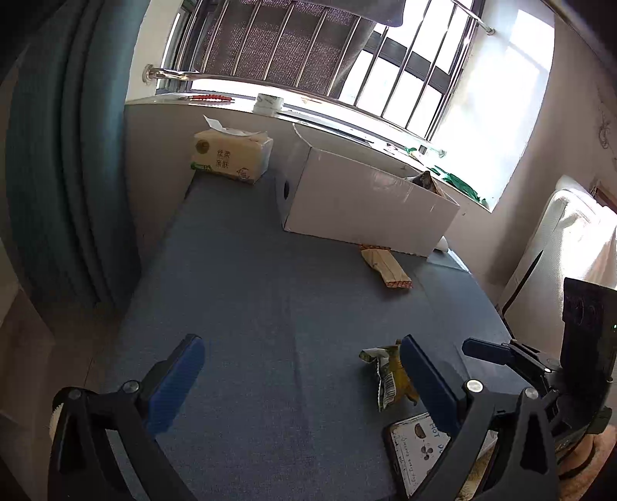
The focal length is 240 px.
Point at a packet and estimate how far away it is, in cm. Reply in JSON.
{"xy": [387, 269], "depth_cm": 30.1}
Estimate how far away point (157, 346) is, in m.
0.149
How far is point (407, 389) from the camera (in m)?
0.159
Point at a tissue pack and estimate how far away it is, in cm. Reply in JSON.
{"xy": [231, 153], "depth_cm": 36.7}
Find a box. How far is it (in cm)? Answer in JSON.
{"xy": [366, 196], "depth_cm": 29.9}
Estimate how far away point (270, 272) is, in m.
0.250
